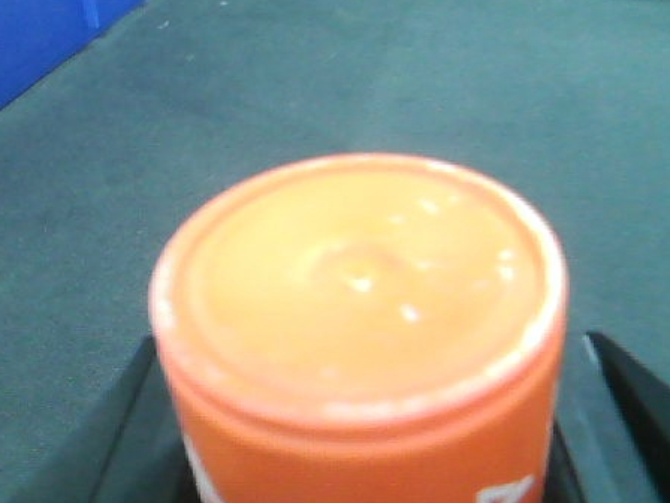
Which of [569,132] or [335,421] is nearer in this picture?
[335,421]

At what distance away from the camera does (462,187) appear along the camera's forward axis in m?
0.09

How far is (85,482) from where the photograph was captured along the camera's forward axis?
0.08m

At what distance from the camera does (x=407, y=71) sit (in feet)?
2.02

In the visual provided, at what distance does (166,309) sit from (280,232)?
16mm

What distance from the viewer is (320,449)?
0.07 m

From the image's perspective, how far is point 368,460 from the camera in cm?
7.0

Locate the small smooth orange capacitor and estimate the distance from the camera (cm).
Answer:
(359, 345), 7.5 cm

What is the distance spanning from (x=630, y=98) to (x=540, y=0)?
0.19 meters

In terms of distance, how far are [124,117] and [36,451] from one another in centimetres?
28.9

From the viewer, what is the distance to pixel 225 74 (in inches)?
24.21

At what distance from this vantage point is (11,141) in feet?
1.79

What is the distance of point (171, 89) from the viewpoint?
59.8cm

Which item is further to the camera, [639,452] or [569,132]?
[569,132]

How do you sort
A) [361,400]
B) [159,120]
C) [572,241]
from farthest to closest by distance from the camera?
[159,120] > [572,241] > [361,400]

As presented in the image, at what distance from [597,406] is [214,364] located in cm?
4.7

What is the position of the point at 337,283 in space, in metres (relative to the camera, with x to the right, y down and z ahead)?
(0.000, 0.003, 0.081)

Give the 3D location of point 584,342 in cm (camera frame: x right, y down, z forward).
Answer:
(3.3, 1.2, 10.0)
